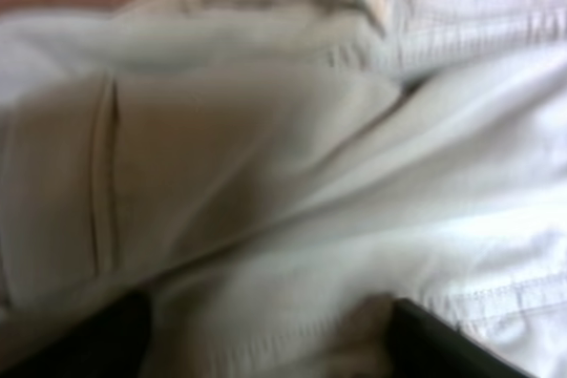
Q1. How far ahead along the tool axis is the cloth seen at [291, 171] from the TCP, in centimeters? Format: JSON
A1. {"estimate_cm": 3.0}

